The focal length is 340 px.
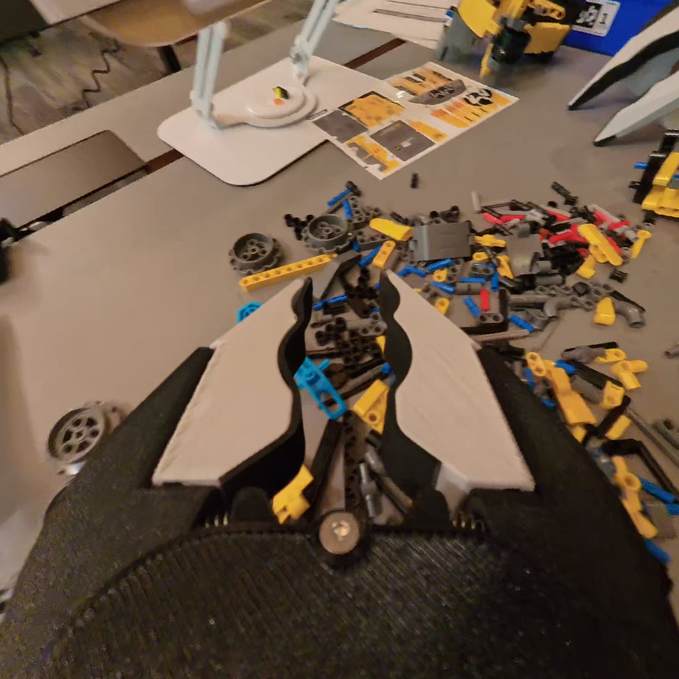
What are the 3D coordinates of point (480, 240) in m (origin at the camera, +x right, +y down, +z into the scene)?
(0.103, -0.073, 0.243)

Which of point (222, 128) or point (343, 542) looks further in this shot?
point (222, 128)

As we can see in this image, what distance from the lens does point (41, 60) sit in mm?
2219

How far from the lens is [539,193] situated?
27.3 centimetres

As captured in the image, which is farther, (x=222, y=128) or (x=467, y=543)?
(x=222, y=128)

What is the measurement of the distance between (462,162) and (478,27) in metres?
0.165

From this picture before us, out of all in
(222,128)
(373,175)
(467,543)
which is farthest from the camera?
(222,128)

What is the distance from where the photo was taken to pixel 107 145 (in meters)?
0.355

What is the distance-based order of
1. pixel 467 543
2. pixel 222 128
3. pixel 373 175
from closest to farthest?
pixel 467 543 < pixel 373 175 < pixel 222 128

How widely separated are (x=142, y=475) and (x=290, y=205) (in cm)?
26.4

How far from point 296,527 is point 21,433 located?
0.785ft

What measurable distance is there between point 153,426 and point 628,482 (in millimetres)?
210

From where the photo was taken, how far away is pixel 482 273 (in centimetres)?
23.1

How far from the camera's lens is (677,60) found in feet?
0.917

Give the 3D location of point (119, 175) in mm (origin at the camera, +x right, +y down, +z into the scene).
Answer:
(-214, -162, 328)

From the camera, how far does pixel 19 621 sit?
0.050m

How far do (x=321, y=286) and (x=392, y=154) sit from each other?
0.170 metres

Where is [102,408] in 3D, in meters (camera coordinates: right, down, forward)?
(-0.134, 0.038, 0.203)

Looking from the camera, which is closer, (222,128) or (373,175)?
(373,175)

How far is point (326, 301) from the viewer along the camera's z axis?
231 mm

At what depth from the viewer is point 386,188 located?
0.290m

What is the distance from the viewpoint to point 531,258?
236 millimetres

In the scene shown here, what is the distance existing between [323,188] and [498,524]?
0.292 m
